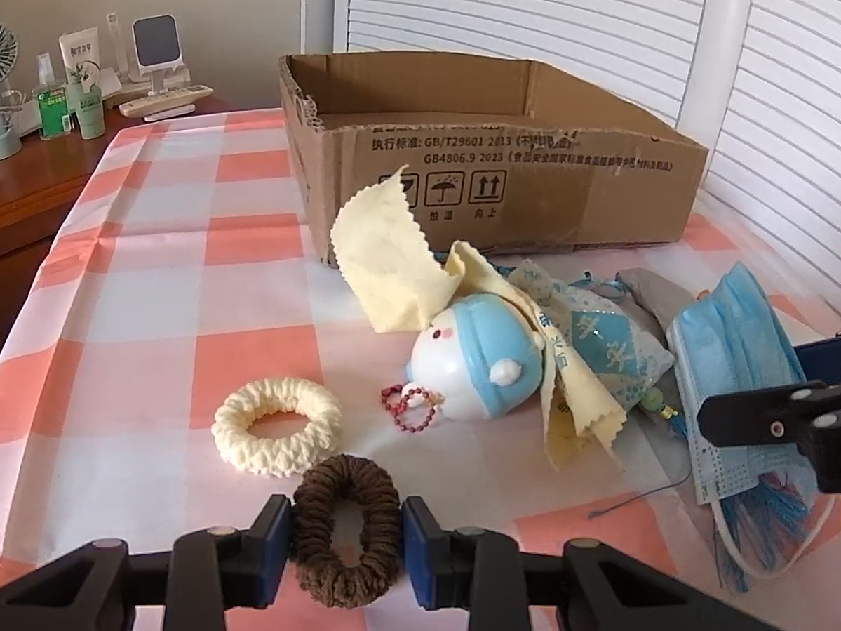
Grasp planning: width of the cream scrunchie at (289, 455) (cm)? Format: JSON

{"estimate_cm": 4.6}

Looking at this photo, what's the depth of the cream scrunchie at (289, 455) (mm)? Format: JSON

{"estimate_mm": 177}

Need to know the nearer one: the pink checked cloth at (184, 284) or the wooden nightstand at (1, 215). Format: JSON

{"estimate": "pink checked cloth"}

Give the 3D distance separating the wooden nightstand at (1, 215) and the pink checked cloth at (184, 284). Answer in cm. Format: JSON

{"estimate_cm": 38.7}

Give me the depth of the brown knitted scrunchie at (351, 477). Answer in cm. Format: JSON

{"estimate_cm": 16.2}

